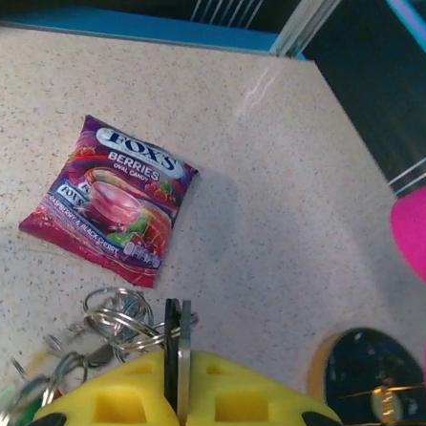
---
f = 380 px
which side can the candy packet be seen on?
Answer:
Left.
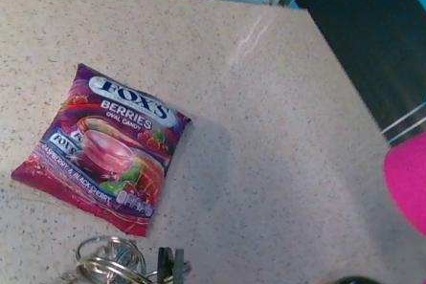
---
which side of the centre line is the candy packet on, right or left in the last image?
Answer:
Left.
